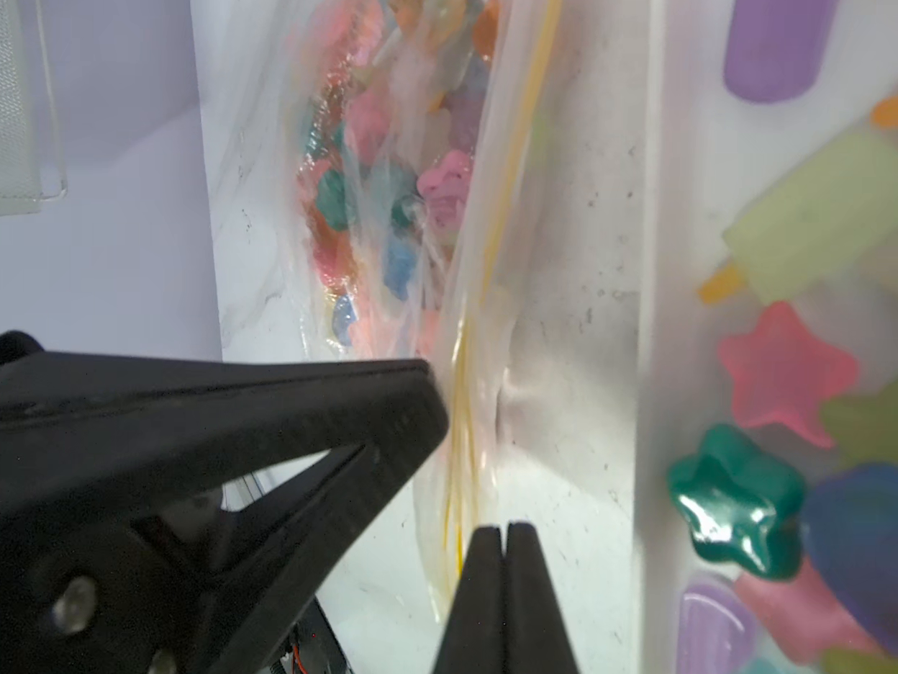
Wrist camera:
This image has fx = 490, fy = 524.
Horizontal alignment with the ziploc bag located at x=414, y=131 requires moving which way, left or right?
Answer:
It's left for the ziploc bag located at x=414, y=131.
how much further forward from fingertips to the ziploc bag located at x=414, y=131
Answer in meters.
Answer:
0.094 meters in the pointing direction.
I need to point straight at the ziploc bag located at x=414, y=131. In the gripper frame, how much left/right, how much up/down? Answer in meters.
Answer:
It's 0.028 meters left and 0.057 meters up.
